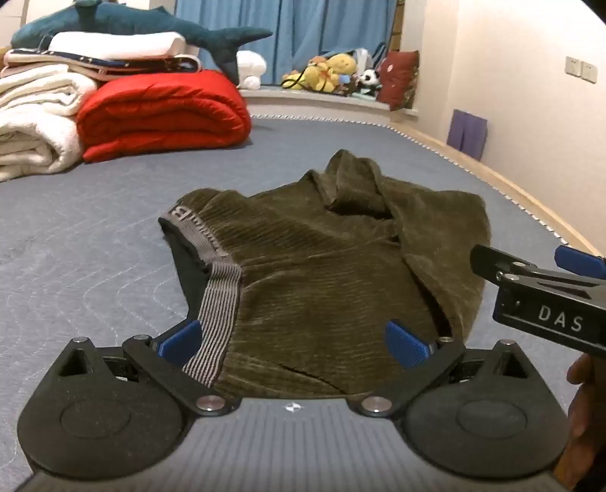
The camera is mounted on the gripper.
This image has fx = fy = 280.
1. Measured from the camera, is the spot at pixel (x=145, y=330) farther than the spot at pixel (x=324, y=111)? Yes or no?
no
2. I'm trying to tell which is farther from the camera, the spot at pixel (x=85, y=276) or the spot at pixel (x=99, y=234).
the spot at pixel (x=99, y=234)
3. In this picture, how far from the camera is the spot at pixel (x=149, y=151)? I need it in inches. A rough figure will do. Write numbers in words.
thirty-one inches
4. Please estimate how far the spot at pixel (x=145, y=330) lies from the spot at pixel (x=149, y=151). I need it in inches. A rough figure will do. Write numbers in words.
twenty-nine inches
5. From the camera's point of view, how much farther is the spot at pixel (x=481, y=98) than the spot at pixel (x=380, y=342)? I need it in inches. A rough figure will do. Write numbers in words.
thirty-two inches
